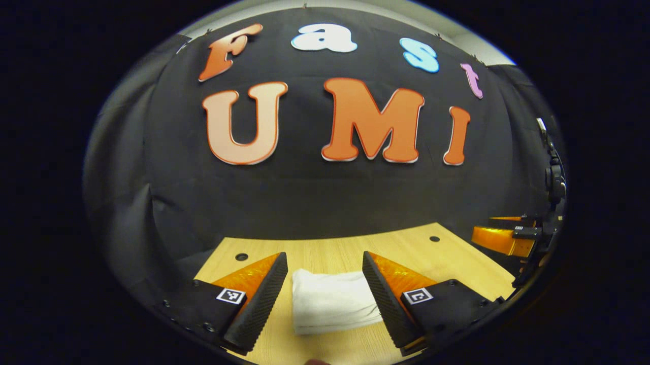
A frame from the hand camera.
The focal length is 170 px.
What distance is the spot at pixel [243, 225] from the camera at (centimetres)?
Its depth is about 63.8 centimetres.

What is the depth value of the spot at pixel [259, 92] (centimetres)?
Depth: 42.6 centimetres.

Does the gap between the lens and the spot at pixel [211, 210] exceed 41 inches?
no

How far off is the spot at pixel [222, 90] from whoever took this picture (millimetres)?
Depth: 411 millimetres.

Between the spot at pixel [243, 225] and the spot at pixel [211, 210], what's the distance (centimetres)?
My estimate is 17.0 centimetres.

